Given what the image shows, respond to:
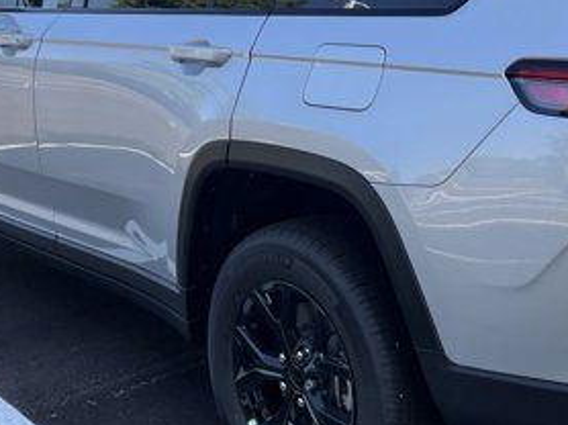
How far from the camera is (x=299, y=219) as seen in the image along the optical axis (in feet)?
9.26

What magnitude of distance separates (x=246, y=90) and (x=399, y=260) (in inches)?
28.5

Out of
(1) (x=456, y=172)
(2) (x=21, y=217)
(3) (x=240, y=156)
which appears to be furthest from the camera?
(2) (x=21, y=217)

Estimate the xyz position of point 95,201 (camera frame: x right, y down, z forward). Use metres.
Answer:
(-0.65, -0.04, 3.63)

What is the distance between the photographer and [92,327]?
4.49 metres

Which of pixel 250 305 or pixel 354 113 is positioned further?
pixel 250 305

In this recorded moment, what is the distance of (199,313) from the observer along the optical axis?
3.32 metres

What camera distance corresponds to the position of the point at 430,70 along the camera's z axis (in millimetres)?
2322

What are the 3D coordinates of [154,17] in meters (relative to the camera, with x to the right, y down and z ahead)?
(-0.41, -0.63, 3.30)

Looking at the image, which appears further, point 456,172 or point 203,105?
point 203,105

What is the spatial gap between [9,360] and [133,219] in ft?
3.50

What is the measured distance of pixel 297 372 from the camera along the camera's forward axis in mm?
2882

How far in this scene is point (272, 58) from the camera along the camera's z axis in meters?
2.78

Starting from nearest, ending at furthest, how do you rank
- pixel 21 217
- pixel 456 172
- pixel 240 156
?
pixel 456 172 → pixel 240 156 → pixel 21 217

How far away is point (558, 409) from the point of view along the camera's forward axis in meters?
2.23

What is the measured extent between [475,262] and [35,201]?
2.24 metres

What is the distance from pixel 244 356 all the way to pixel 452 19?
4.11 ft

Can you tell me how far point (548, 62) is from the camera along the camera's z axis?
211 cm

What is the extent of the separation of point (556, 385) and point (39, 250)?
2409mm

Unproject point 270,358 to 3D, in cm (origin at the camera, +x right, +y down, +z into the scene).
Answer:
(-3, 42, 299)

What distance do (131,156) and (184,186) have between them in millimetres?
331

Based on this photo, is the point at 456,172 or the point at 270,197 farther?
the point at 270,197

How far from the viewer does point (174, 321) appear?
11.1 feet
